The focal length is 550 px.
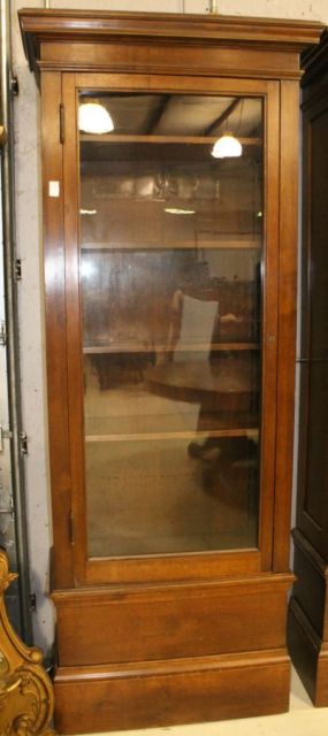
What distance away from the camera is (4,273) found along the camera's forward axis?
1.55 m

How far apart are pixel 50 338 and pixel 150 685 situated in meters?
0.97

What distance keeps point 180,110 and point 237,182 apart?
23cm

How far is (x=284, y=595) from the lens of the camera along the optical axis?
151 centimetres

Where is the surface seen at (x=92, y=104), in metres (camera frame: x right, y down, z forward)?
(-0.17, -0.64, 1.32)

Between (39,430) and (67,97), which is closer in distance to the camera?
(67,97)

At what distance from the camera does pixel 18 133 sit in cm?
160

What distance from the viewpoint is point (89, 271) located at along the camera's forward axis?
54.5 inches

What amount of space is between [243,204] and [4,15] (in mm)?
866

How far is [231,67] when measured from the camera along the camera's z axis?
1311 mm

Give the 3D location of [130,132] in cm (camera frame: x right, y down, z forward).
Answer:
(-8, -59, 138)

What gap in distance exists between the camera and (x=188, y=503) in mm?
1568

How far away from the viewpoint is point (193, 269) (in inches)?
57.4

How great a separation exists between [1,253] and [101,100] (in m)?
0.50

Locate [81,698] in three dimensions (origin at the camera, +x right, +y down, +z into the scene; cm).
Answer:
(-22, 89, 147)

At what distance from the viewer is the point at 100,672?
147cm

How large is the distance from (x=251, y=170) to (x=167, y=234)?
10.5 inches

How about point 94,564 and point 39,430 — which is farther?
point 39,430

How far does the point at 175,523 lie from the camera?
5.07 ft

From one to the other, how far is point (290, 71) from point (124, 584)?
1.36 m
